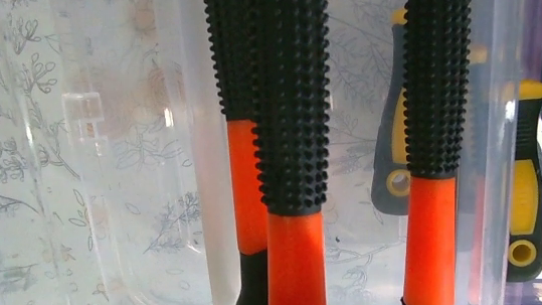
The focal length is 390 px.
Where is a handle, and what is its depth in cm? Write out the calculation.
Pixel: (529, 199)
Edges: (524, 280), (534, 81)
Size in pixels = √((534 − 524)² + (280 − 81)²) = 199 px
True size ≈ 5.9 cm
Distance from the camera = focal length × true size ÷ size in pixels = 390 × 5.9 ÷ 199 = 11.6 cm
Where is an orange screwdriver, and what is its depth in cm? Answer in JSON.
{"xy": [437, 28], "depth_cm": 7.8}
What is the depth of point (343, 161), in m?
0.208
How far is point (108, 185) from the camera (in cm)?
23.0
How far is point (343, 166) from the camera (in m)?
0.208
